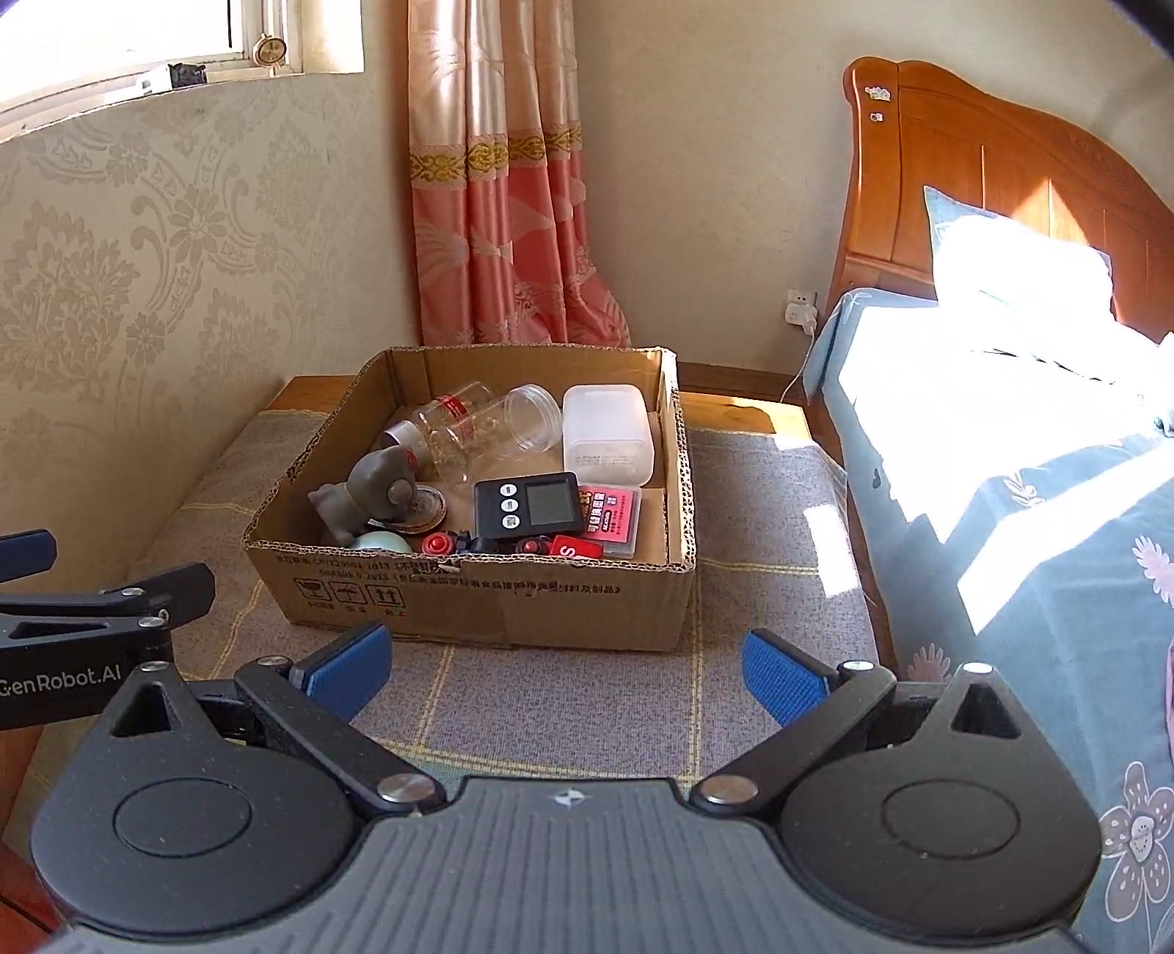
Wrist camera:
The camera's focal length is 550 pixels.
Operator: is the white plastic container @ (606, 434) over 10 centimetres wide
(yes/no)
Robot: no
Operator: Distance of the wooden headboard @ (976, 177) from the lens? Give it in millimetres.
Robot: Roughly 893 millimetres from the viewpoint.
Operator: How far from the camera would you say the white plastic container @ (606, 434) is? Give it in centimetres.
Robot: Estimated at 38 centimetres.
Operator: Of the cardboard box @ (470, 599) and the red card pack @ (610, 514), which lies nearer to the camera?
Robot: The cardboard box, it seems.
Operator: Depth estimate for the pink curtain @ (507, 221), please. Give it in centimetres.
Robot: Estimated at 86 centimetres.
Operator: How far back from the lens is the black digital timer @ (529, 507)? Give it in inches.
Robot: 14 inches or so.
